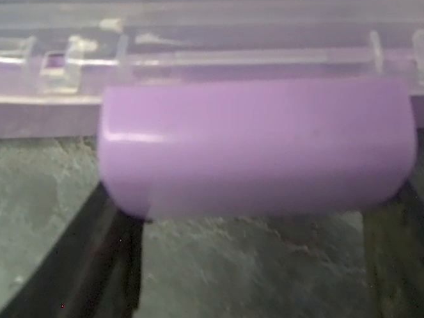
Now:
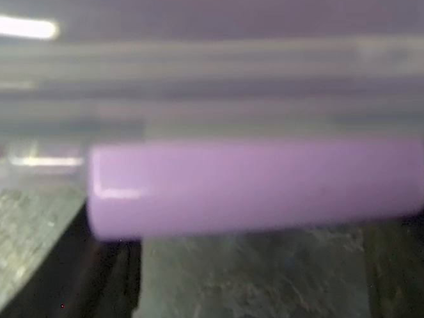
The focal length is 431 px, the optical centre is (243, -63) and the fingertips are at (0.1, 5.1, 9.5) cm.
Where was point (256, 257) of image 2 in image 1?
[273, 291]
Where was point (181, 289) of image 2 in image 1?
out of view
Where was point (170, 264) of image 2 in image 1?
[187, 295]
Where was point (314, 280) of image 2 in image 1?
[332, 317]
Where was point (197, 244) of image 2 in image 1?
[213, 275]
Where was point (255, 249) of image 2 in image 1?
[272, 282]
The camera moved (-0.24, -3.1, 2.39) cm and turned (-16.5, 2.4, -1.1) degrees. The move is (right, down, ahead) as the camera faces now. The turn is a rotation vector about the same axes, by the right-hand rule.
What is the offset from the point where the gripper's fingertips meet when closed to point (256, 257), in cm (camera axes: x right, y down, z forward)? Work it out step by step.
Same point in image 1: (273, 291)
Lens distortion: small
With the camera's turn undone = (273, 291) rotated by (16.5, -2.4, 1.1) degrees = (247, 119)
Disparity in y = 119 - 257 = -138 px
Pixels from centre = 119 - (-63) = 182 px
Depth = (focal length * move down - pixels from centre * move ahead) / disparity = (431 * (-3.1) - 182 * 2.39) / (-138) = (-1336.1 - 434.98) / (-138) = -1771.08 / (-138) = 12.8 cm
Right of the camera: about 0.4 cm
Down from the camera: about 8.9 cm
From the fingertips = (right, down, depth) - fingertips = (0.4, 8.9, 12.8) - (0.1, 5.1, 9.5) = (0.3, 3.8, 3.3) cm
Between the fingers? no
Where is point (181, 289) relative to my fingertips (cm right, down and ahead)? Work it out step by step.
Same point in image 1: out of view, so can't triangulate
Depth by eye: about 12.6 cm
Right of the camera: about -1.8 cm
Down from the camera: about 9.6 cm
From the fingertips = (right, down, depth) - fingertips = (-1.8, 9.6, 12.6) - (0.1, 5.1, 9.5) = (-1.9, 4.5, 3.1) cm
Between the fingers? no
